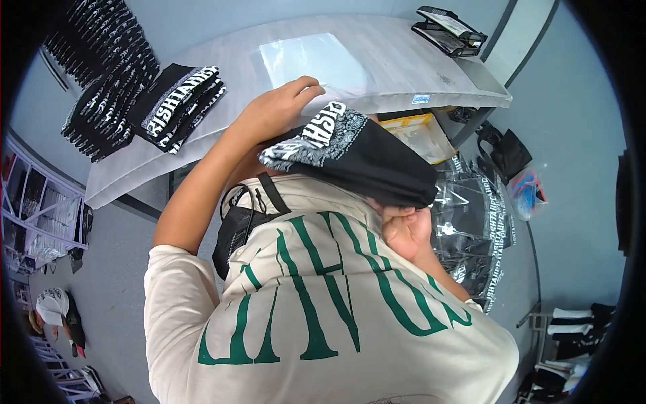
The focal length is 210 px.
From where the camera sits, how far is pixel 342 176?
273 millimetres

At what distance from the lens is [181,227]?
0.926 feet

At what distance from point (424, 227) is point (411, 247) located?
4.3cm

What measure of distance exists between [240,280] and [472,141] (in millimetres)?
1698

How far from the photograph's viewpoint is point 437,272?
336mm

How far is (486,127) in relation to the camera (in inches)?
49.09

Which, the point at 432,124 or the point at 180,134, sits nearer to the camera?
the point at 180,134

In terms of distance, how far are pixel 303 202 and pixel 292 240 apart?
0.372ft

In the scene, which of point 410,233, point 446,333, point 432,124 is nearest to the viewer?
point 446,333

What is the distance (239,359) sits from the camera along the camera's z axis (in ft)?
0.472

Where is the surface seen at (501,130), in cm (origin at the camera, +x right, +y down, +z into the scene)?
(148.0, -57.5, 107.8)

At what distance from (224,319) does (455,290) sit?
1.428ft

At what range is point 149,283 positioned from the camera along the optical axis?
0.204 m

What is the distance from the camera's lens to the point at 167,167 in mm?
437

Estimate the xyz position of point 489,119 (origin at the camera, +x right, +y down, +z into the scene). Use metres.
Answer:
(1.471, -0.709, 1.188)

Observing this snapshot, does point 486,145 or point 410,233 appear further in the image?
point 486,145

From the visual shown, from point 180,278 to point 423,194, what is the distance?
351 mm

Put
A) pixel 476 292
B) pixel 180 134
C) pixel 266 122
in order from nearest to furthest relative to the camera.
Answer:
pixel 266 122, pixel 180 134, pixel 476 292

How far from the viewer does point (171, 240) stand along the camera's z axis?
27.8 cm

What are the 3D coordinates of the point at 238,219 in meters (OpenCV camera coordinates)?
(-0.161, 0.036, 0.403)

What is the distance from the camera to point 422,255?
0.329 m

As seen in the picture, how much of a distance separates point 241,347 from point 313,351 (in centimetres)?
7.1

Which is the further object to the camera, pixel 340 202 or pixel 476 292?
pixel 476 292
